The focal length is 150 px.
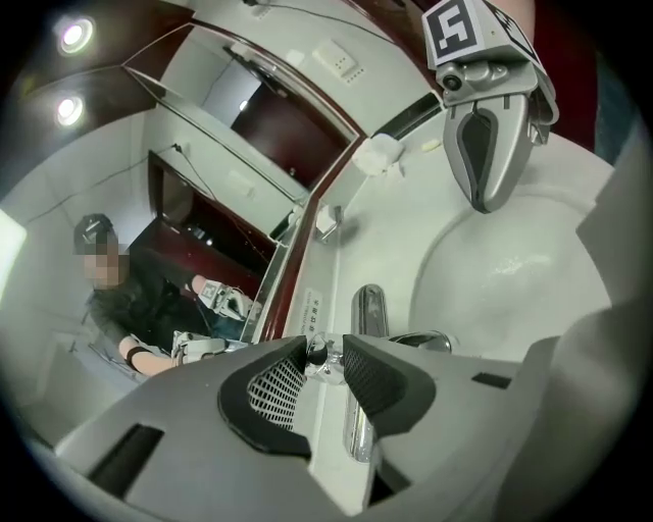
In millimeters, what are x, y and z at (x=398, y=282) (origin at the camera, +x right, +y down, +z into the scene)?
(123, 40, 239)

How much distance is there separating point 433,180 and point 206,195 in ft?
3.865

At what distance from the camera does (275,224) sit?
962 mm

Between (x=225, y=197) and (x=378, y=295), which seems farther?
(x=225, y=197)

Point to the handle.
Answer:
[318, 355]

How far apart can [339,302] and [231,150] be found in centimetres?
86.3

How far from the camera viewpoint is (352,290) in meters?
0.307

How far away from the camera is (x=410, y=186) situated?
0.343 m

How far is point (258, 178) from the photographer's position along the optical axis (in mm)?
727

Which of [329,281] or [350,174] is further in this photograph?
[350,174]

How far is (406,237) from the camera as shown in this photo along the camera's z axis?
27.7 cm

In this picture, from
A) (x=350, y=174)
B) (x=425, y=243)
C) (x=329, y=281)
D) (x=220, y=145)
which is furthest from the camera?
(x=220, y=145)

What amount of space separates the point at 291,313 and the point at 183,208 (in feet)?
7.282

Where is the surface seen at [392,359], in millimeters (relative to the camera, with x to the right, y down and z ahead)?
(35, 51, 66)

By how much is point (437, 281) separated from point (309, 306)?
0.712 ft

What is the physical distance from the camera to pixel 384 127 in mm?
492

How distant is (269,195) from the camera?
2.625 ft

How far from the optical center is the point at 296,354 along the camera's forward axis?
9.3 cm
